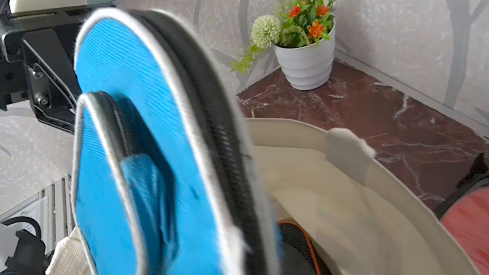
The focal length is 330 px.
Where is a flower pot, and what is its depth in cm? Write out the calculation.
Pixel: (303, 64)
Edges: (282, 70), (333, 56)
Size in pixels = sqrt((333 - 282)^2 + (70 - 56)^2) = 53 px
Actual size ≈ 10.4 cm
Depth = focal length * actual size / size in pixels = 330 * 10.4 / 53 = 64.8 cm
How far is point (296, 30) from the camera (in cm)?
64.6
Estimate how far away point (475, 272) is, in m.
0.18
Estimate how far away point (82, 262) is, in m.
0.32
